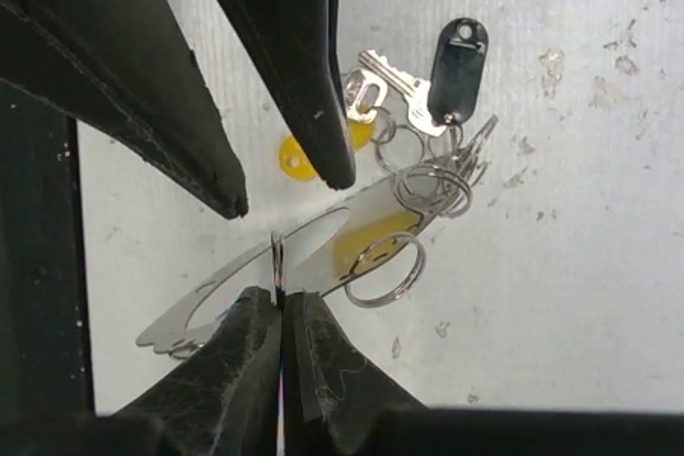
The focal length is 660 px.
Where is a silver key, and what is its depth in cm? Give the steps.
Location: (412, 87)
Edge pixels: (379, 53), (443, 132)
Size in the image = √((443 − 379)² + (132 − 53)²) = 102 px
Physical size ≈ 4.7 cm
Depth = focal length × physical size ÷ size in the image = 660 × 4.7 ÷ 102 = 30.4 cm
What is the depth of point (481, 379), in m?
0.32
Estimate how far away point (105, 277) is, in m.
0.34
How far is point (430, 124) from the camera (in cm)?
30.5
